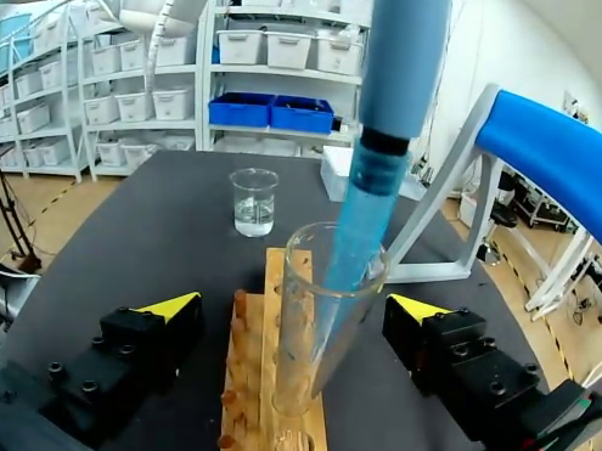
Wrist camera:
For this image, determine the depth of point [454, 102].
2.052 m.
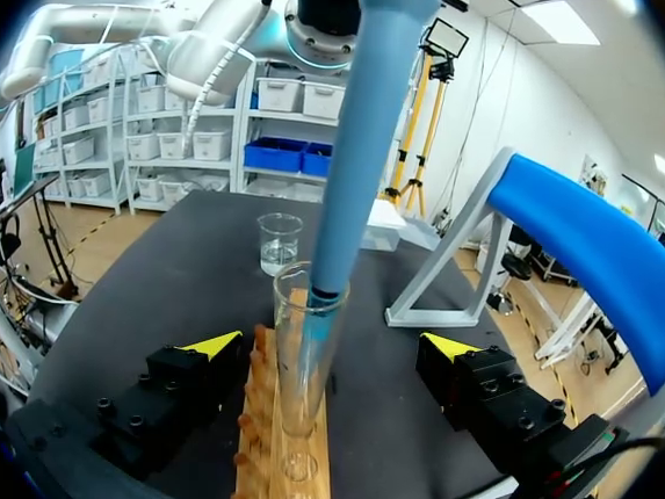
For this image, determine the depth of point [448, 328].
0.336 m.
